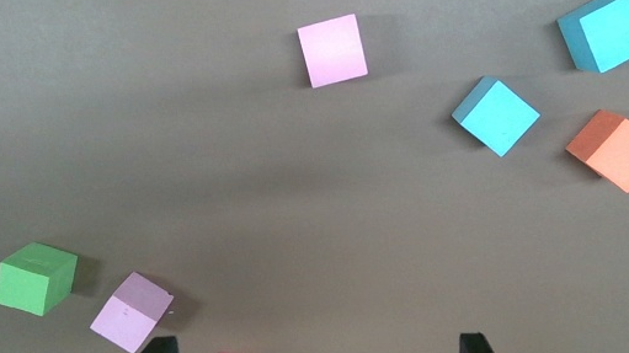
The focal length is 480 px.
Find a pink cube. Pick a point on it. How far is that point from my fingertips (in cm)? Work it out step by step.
Where the fingertips would meet: at (321, 341), depth ≈ 16.4 cm
Pink cube: at (331, 43), depth ≈ 48.0 cm
Forward = object depth - fingertip depth = 48.0 - 16.4 = 31.6 cm
Right of the fingertips ≈ -1.0 cm
Down from the fingertips ≈ -18.5 cm
Straight-line distance = sqrt(forward^2 + right^2 + down^2) = sqrt(31.6^2 + (-1.0)^2 + (-18.5)^2) = 36.6 cm
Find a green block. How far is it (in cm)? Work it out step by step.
Position in the image: (36, 276)
Opposite edges: (26, 310), (44, 246)
Size in the image = sqrt((44 - 26)^2 + (310 - 246)^2) = 66 px
Physical size ≈ 8.1 cm
Distance = focal length * physical size / size in the image = 480 * 8.1 / 66 = 58.9 cm
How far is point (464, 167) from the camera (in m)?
0.571
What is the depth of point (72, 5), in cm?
53.8
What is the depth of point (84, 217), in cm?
61.1
